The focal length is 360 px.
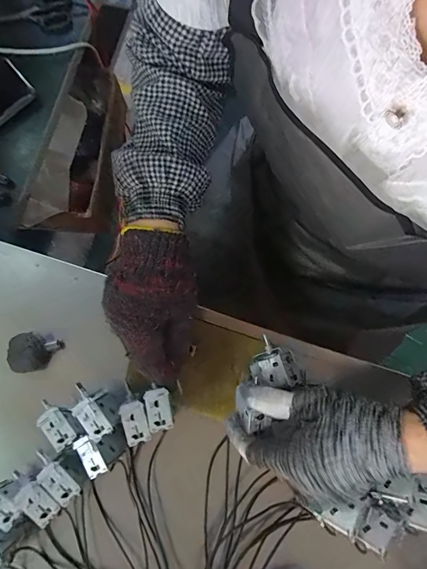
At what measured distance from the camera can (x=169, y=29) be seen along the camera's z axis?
0.29m

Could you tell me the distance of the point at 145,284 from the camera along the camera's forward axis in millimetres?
305

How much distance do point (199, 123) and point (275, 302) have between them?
10.08 inches

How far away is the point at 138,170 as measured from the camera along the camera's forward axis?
307 mm

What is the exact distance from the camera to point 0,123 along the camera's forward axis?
0.50m

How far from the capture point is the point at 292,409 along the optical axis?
304mm

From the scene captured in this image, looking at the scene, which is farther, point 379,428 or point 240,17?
point 379,428

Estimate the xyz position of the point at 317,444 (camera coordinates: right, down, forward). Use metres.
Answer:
(0.081, 0.124, 0.278)

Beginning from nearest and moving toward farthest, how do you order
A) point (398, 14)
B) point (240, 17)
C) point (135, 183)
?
point (398, 14)
point (240, 17)
point (135, 183)

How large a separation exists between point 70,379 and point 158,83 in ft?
1.11

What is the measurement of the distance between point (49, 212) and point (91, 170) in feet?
0.40

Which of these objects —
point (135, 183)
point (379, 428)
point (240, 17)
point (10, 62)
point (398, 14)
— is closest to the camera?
point (398, 14)

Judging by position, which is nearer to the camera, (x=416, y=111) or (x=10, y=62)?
(x=416, y=111)

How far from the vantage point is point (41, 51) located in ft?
1.73

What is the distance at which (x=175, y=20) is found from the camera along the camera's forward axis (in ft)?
0.94

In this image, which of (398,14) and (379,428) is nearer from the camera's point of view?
(398,14)

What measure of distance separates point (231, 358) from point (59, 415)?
0.19 metres

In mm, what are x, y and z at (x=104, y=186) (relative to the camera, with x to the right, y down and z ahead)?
(-180, -162, 583)

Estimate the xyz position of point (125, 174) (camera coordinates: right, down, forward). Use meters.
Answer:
(-0.079, -0.098, 0.316)

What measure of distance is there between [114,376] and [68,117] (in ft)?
1.40

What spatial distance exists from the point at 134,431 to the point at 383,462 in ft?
0.71

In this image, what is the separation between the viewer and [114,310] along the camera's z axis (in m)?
0.31

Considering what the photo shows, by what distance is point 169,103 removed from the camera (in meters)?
0.32
